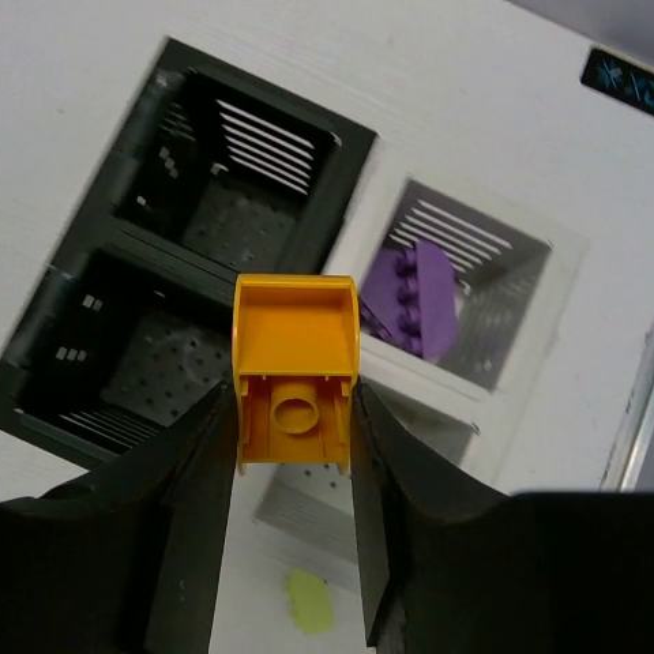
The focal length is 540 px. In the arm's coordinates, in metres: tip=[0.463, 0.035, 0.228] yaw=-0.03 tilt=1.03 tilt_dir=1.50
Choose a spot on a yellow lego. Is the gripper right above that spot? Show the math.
Yellow lego: pixel (294, 320)
Spot straight below the gripper: (295, 394)
Offset right in the picture ~ -0.002 m
Offset up in the picture ~ 0.019 m
Picture right, in the arm's axes = (cos(yaw), sin(yaw)) = (cos(-0.03), sin(-0.03)) = (1.000, -0.030)
Picture up, in the arm's axes = (-sin(yaw), cos(yaw)) = (0.030, 1.000)
Move = offset right * picture right + offset up * picture up = -0.002 * (1.000, -0.030) + 0.019 * (0.030, 1.000) = (-0.001, 0.019) m
Target = tip + move = (0.463, 0.035) + (-0.001, 0.019) = (0.462, 0.054) m
Distance to move = sqrt((-0.001)**2 + 0.019**2) = 0.019 m
Lined up (within 0.02 m)? 0.019 < 0.02, so yes
